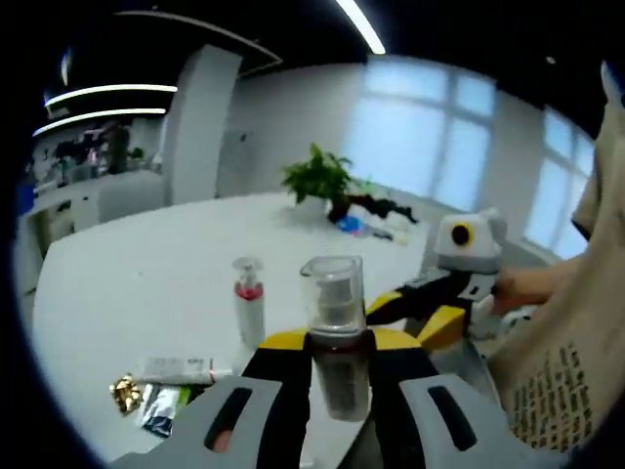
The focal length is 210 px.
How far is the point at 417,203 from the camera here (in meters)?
2.07

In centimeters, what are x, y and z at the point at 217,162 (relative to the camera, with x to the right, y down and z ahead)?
(-163.9, -110.9, 247.2)

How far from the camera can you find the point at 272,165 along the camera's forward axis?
8.753 ft

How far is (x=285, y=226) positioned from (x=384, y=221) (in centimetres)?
63.7

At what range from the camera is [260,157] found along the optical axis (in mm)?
2714

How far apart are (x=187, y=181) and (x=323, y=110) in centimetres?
196.8

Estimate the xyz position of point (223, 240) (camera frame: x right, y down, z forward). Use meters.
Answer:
(-0.385, 0.000, 0.658)

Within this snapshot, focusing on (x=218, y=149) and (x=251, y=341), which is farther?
(x=218, y=149)

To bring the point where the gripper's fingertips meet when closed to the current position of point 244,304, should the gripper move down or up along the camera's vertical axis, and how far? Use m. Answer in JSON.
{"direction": "down", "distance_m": 0.041}

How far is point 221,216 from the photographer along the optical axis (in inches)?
34.25

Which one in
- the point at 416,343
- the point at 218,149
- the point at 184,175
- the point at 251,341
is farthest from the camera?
the point at 218,149

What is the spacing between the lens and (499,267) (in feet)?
0.57

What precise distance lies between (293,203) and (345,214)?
1.440 feet

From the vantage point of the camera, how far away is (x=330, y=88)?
2.10 m

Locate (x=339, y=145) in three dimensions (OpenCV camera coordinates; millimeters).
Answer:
(81, -1125, 2263)

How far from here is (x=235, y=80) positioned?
2611mm

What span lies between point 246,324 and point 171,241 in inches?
20.52

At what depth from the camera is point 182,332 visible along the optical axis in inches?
11.25

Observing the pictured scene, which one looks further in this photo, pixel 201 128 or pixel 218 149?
pixel 218 149

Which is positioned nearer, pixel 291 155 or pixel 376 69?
pixel 376 69

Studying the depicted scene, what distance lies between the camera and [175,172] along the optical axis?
6.303 ft

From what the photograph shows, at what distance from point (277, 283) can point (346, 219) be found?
0.57 m

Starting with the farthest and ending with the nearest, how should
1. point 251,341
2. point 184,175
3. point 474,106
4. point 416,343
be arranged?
point 184,175 → point 474,106 → point 251,341 → point 416,343

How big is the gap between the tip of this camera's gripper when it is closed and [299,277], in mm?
451

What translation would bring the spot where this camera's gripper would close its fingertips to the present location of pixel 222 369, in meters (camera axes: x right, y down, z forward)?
(-0.159, 0.138, 0.104)

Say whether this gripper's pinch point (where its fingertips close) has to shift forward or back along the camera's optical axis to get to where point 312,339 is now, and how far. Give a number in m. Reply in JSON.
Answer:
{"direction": "back", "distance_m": 0.031}

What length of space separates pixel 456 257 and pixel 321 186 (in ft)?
2.56
